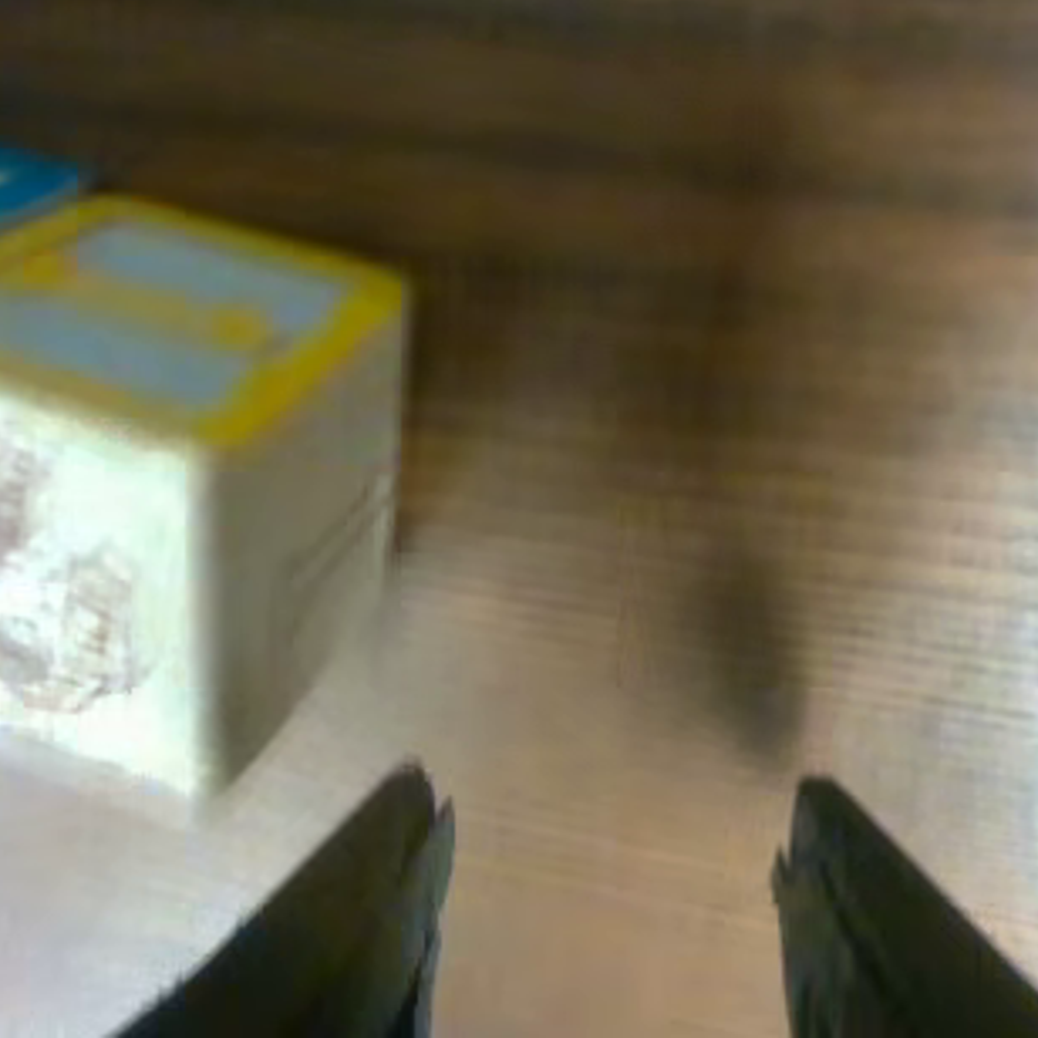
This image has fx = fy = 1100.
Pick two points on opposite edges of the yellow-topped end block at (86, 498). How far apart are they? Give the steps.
Real span ≈ 4.3 cm
Edge pixels: (27, 729), (162, 207)
Apparent span = √((162 − 27)² + (729 − 207)²) = 539 px
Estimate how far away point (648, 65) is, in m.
0.078
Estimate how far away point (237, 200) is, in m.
0.092
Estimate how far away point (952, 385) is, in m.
0.083
